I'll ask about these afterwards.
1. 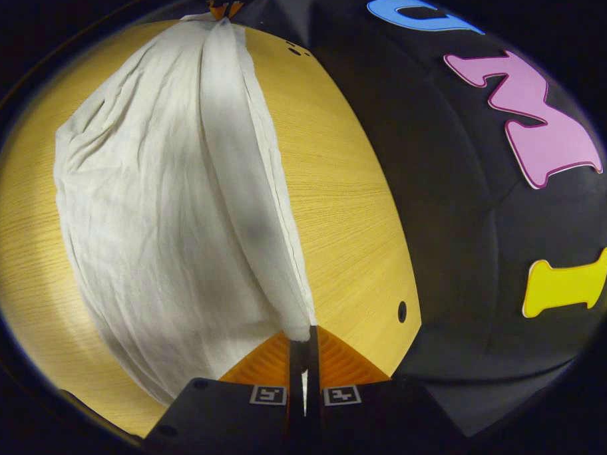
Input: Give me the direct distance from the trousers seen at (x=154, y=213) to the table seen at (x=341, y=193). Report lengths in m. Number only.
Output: 0.25
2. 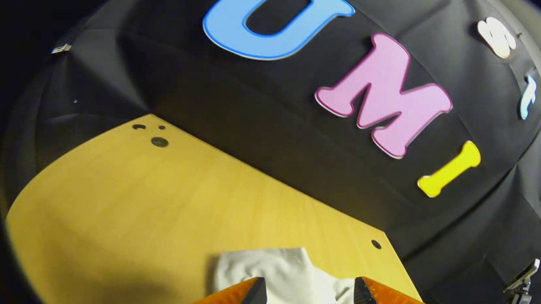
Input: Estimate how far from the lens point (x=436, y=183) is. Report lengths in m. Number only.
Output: 0.56
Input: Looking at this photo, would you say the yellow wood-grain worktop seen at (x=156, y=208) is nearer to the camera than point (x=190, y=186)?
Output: Yes.
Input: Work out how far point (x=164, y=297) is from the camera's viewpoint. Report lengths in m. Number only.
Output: 0.21
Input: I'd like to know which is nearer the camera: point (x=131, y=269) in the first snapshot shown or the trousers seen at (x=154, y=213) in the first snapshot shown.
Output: point (x=131, y=269) in the first snapshot shown
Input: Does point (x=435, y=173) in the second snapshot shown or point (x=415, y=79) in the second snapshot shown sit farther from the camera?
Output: point (x=435, y=173) in the second snapshot shown
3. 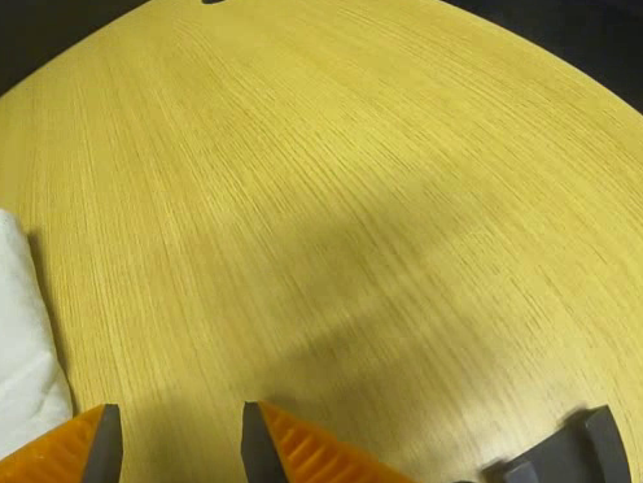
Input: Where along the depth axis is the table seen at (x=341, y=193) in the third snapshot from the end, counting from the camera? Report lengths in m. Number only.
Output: 0.31
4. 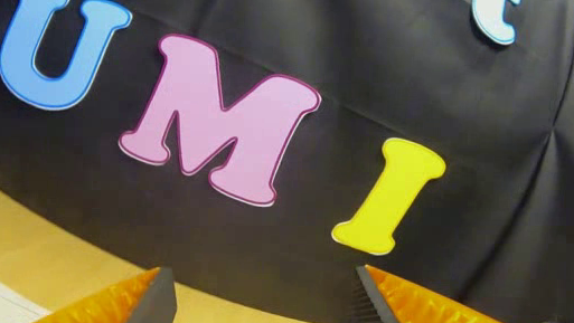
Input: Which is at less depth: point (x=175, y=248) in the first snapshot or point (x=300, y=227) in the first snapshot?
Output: point (x=175, y=248) in the first snapshot
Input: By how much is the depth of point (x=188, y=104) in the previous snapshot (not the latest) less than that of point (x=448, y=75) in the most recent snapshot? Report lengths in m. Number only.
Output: 0.42
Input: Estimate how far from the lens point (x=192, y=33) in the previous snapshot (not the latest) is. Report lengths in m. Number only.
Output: 0.40
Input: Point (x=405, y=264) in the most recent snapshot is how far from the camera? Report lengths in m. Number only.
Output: 0.81
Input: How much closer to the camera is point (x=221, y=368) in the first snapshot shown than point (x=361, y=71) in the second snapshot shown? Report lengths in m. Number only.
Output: 0.32
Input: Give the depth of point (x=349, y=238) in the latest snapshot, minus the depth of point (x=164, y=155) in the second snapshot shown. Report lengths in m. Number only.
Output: 0.24
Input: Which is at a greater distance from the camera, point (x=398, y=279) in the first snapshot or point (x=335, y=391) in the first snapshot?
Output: point (x=398, y=279) in the first snapshot
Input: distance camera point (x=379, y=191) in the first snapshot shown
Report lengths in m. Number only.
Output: 0.43
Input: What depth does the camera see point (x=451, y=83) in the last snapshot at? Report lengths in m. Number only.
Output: 0.74
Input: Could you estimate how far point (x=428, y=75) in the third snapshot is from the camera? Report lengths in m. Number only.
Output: 0.28
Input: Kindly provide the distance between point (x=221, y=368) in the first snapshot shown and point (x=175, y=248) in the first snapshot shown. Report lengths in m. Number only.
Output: 0.11
